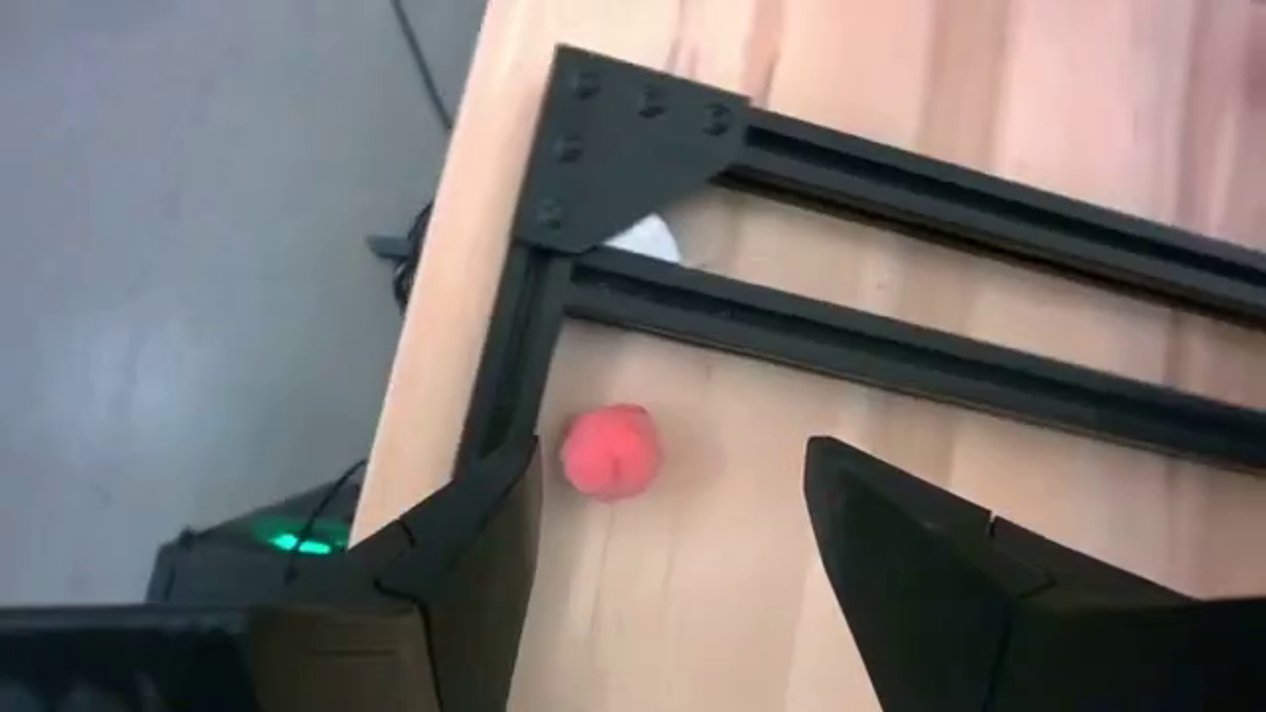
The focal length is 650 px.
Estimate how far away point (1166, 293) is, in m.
0.23
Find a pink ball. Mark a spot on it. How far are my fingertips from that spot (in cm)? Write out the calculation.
Where the fingertips would meet: at (690, 467), depth ~ 10.9 cm
Pink ball: at (608, 444), depth ~ 18.4 cm
Ahead = object depth - fingertip depth = 18.4 - 10.9 = 7.5 cm
Right of the fingertips ~ -1.6 cm
Down from the fingertips ~ 0.6 cm
Distance = sqrt(ahead**2 + right**2 + down**2) = sqrt(7.5**2 + (-1.6)**2 + 0.6**2) = 7.7 cm
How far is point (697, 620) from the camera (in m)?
0.21
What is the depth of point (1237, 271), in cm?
22.5
